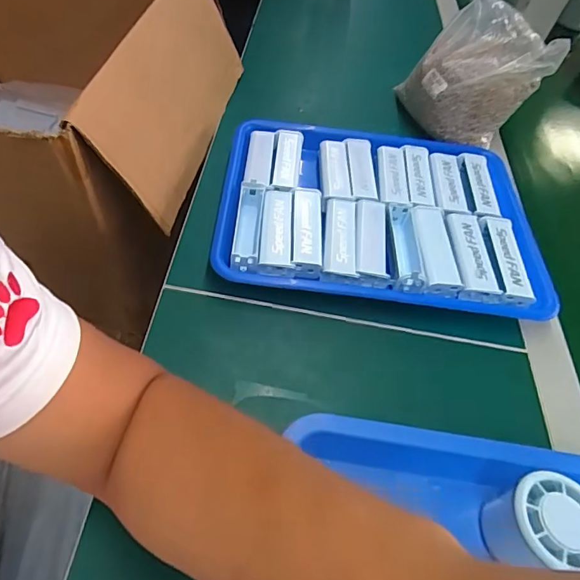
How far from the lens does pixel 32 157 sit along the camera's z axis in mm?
393

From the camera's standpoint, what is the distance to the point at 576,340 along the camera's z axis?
3.656 ft

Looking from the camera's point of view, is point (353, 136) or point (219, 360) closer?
point (219, 360)

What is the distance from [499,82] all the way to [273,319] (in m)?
0.398

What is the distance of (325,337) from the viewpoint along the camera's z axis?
447mm

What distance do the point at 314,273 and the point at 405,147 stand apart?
9.24 inches

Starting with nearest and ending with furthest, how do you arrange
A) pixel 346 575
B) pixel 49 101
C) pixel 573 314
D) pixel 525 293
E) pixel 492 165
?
pixel 346 575
pixel 525 293
pixel 492 165
pixel 49 101
pixel 573 314

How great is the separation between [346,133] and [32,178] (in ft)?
1.204

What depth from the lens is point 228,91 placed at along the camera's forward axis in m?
0.626

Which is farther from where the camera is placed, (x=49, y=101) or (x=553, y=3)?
(x=49, y=101)

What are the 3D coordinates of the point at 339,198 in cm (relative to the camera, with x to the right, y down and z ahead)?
(5.4, -10.2, 51.3)

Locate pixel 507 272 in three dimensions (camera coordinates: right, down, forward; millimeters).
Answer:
(213, -21, 489)

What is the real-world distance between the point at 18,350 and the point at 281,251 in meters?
0.274

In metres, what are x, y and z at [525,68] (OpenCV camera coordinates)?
(0.271, -0.257, 0.536)

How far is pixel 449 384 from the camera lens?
0.451m

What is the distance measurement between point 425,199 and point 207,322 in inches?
10.95

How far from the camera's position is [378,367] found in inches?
17.58

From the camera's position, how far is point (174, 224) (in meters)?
0.523

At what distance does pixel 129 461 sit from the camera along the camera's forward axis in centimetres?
26.9

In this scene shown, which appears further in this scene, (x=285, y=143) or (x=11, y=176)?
(x=285, y=143)

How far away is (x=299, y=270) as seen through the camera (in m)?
0.460

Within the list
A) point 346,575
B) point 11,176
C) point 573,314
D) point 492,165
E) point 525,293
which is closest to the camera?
point 346,575
